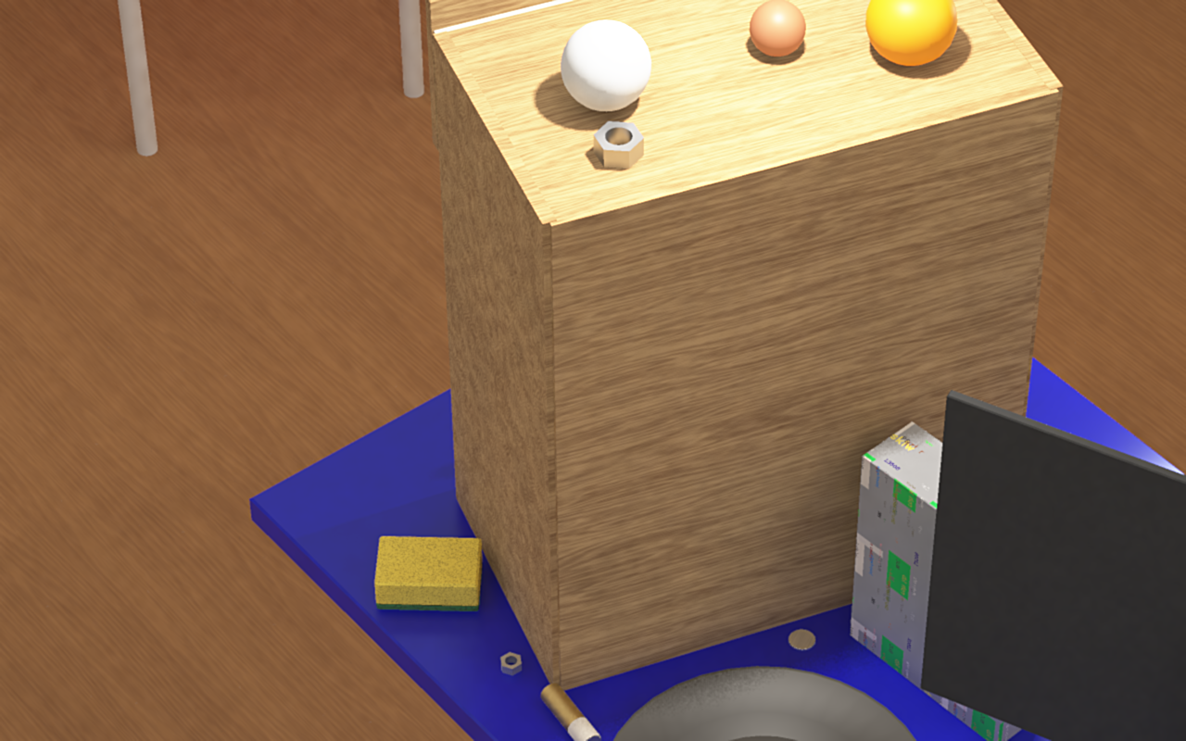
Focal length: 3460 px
Q1. The nut at (618, 144) is how far from the camera (cm)? A rough figure will do. Spell it out.
A1. two hundred fifty-four centimetres

Q2. 100 centimetres — is pixel (473, 543) closer than that to the camera? True or false?
A2. false

Q3. From this vantage point, how far off is the coin at (801, 640) (cm)? A rough figure will do. Spell it out.
A3. two hundred eighty-six centimetres

